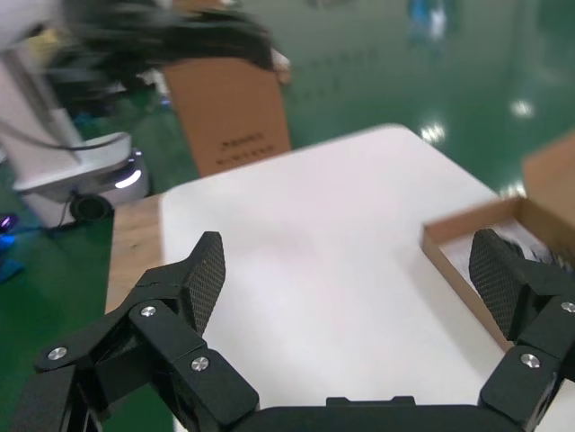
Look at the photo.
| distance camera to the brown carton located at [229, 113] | 1.71 metres |
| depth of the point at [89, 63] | 0.31 metres |
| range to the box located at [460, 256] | 0.56 metres |
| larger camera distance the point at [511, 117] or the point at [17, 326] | the point at [511, 117] |
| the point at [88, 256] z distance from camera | 2.35 metres |
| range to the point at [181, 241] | 0.76 metres |
